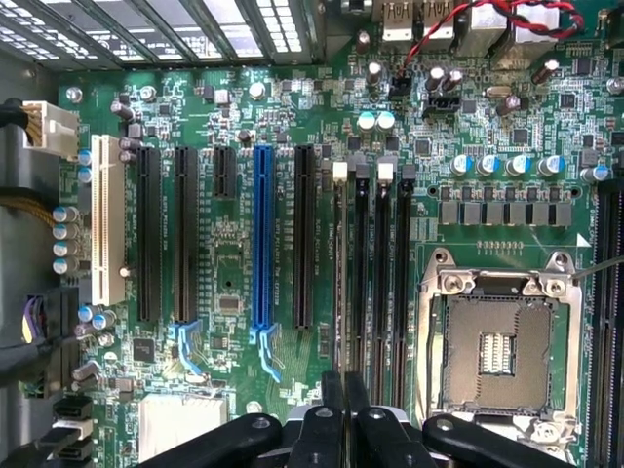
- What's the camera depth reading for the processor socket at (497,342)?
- 18.7 cm
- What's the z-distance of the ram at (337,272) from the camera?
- 19.2 cm
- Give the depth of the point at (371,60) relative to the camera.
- 18.9 cm
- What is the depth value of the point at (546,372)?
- 18.5 cm
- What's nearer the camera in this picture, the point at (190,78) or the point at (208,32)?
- The point at (208,32)
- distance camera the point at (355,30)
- 18.5 cm
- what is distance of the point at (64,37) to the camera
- 16.9 cm
